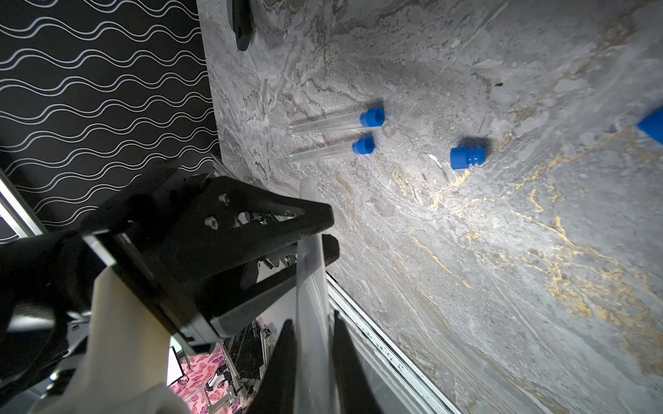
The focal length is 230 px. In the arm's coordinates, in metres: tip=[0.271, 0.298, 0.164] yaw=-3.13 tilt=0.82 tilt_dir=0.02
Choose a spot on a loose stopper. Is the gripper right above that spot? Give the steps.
Loose stopper: pixel (467, 154)
Going straight down, the gripper lands at: (463, 205)
Error right in the picture: about -0.005 m
Error up in the picture: about 0.042 m
Picture right, in the arm's axes = (cos(yaw), sin(yaw)) = (cos(-3.13), sin(-3.13)) = (-1.000, -0.012)
Picture up, in the arm's axes = (-sin(yaw), cos(yaw)) = (0.012, -1.000)
Move = error right * picture right + error up * picture up = -0.005 * (-1.000, -0.012) + 0.042 * (0.012, -1.000) = (0.006, -0.042) m
Target = tip + move = (0.271, 0.298) + (0.006, -0.042) = (0.277, 0.256) m
Distance to move = sqrt(0.006^2 + (-0.042)^2) = 0.042 m
Lined up (within 0.02 m)? 0.042 >= 0.02, so no
